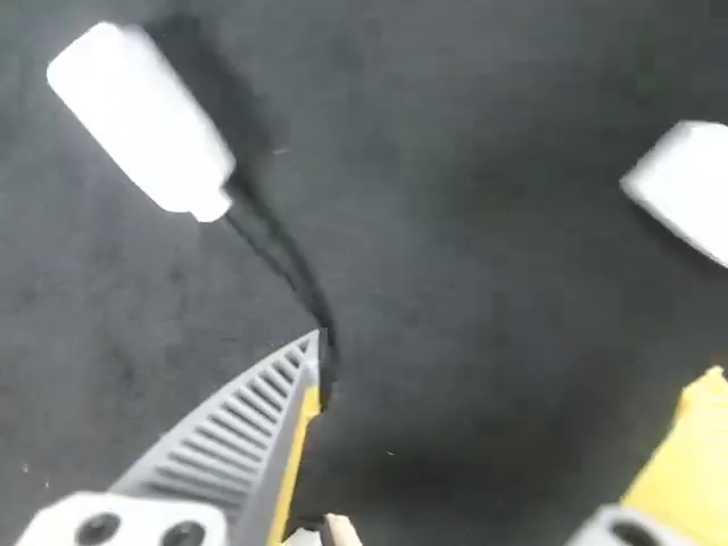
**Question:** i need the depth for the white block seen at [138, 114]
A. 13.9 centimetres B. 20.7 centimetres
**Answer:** A.

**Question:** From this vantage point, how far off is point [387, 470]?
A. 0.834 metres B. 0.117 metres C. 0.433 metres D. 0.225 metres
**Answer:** D.

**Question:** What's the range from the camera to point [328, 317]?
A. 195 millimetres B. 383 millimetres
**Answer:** A.

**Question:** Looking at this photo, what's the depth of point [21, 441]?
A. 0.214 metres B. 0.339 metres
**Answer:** A.

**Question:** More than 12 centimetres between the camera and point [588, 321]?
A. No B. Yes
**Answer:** B.

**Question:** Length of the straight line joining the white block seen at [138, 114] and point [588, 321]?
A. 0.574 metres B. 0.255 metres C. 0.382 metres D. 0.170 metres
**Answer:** D.

